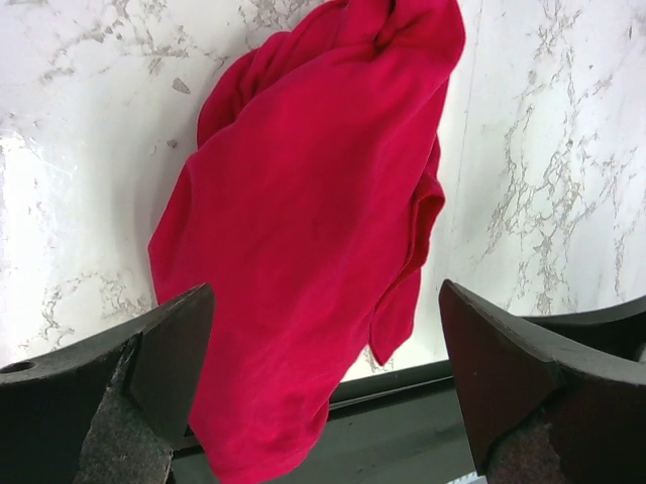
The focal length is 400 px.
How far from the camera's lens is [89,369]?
7.4cm

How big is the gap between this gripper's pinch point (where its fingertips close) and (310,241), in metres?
0.084

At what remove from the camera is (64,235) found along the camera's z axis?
0.217 metres

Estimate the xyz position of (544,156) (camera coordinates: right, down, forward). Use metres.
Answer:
(0.224, -0.090, 0.406)

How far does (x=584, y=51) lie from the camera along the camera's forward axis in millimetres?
405

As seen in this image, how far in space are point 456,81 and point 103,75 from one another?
26.2 centimetres

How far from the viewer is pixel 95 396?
75 mm

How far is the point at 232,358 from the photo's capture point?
0.231m

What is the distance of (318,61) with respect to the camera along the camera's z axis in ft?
0.697

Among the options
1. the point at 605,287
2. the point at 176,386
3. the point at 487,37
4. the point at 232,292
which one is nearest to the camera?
the point at 176,386

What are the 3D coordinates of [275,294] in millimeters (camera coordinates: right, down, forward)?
(-31, 30, 228)

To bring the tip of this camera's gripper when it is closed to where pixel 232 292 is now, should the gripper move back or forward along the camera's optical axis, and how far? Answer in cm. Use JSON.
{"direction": "forward", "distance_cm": 7.1}

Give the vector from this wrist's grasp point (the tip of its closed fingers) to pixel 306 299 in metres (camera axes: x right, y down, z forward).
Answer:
(-0.012, 0.016, 0.091)

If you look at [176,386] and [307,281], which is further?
[307,281]

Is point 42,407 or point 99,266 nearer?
point 42,407

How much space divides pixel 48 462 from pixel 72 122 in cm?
19.7

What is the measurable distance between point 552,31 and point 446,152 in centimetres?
17.3

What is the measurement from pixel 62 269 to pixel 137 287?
0.135 ft

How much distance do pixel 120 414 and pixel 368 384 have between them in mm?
294

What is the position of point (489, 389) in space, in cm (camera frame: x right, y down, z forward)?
(4.2, 3.8, 10.3)

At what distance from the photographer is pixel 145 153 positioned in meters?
0.229

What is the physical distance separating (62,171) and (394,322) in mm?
254

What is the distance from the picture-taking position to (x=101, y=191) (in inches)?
8.72

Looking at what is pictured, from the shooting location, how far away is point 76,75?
8.09 inches

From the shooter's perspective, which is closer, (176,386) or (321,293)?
(176,386)

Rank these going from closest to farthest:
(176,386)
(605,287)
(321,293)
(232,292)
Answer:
(176,386) → (232,292) → (321,293) → (605,287)

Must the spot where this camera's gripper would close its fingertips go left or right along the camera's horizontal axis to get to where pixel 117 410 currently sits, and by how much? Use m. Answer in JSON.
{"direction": "left", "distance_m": 0.043}
